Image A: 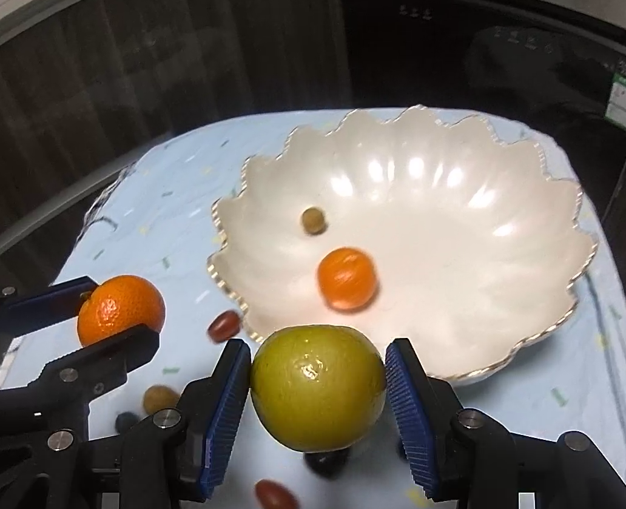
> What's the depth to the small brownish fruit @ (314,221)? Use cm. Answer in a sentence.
Seen from the camera, the small brownish fruit @ (314,221) lies at a depth of 32 cm.
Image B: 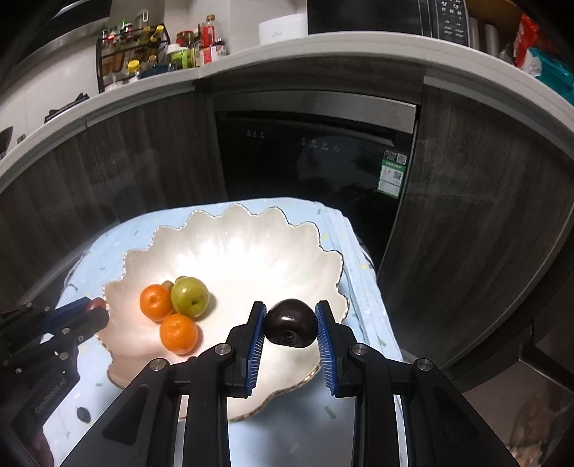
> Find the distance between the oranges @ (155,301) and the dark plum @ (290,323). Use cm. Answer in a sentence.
The distance of the oranges @ (155,301) from the dark plum @ (290,323) is about 20 cm.
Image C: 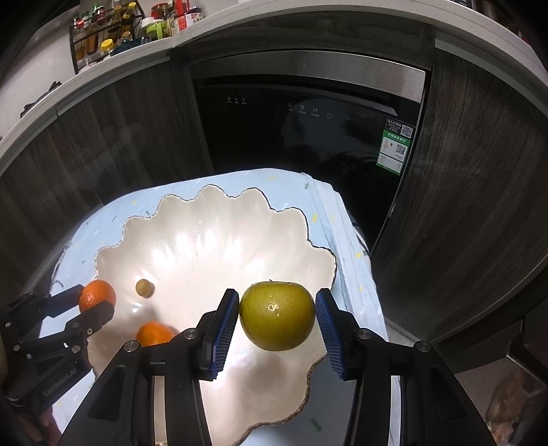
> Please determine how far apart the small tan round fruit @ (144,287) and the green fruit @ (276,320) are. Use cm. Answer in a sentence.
A straight line from the small tan round fruit @ (144,287) to the green fruit @ (276,320) would be 20 cm long.
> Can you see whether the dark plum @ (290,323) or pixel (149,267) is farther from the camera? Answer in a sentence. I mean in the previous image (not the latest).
From the camera's viewpoint, the farther of the dark plum @ (290,323) and pixel (149,267) is pixel (149,267).
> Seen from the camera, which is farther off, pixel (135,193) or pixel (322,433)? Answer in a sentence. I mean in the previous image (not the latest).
Out of pixel (135,193) and pixel (322,433), the one further from the camera is pixel (135,193).
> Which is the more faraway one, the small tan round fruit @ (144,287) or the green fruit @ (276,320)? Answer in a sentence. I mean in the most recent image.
Comparing the green fruit @ (276,320) and the small tan round fruit @ (144,287), the more distant object is the small tan round fruit.
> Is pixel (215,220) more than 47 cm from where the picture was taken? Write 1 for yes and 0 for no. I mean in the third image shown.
0
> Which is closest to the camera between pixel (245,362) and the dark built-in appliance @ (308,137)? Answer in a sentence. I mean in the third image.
Comparing how far pixel (245,362) and the dark built-in appliance @ (308,137) are from the camera, the nearer is pixel (245,362).
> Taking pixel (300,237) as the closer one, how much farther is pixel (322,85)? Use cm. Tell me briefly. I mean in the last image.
Depth-wise, pixel (322,85) exceeds pixel (300,237) by 7 cm.
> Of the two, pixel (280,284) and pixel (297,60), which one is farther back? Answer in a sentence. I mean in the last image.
Between pixel (280,284) and pixel (297,60), the more distant from the lens is pixel (297,60).
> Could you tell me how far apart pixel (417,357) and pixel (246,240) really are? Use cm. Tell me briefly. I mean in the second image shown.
Straight-line distance, pixel (417,357) to pixel (246,240): 59 cm.
